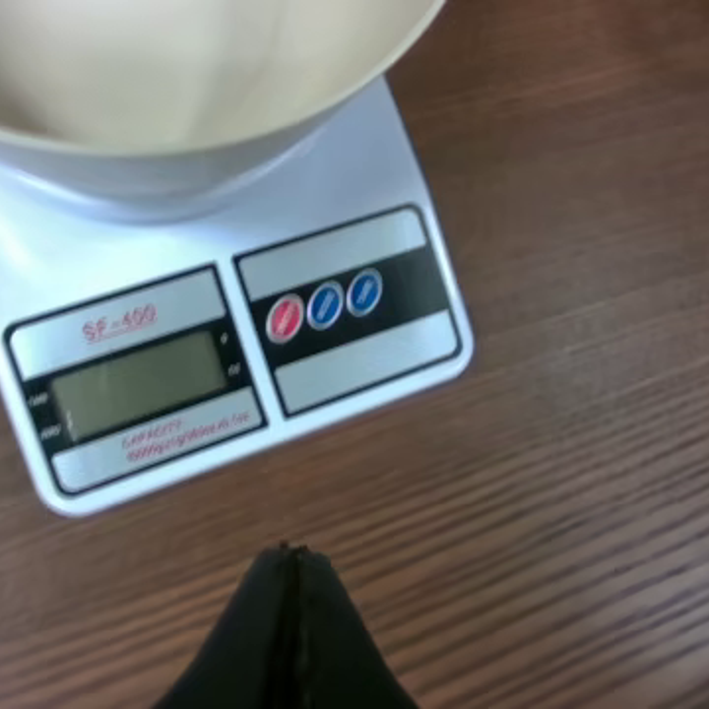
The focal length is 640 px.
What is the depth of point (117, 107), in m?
0.19
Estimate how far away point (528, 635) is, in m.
0.23
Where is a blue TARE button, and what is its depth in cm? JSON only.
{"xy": [367, 284], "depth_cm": 21.4}
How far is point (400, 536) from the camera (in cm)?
22.8
